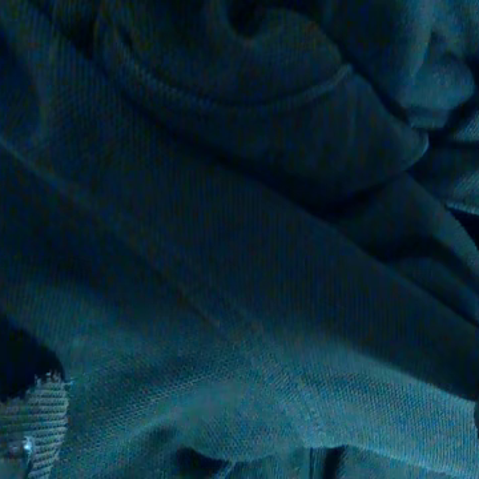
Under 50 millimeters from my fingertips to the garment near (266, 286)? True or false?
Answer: True.
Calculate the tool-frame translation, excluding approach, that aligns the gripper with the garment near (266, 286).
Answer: Right: 1 millimeter, up: 21 millimeters.
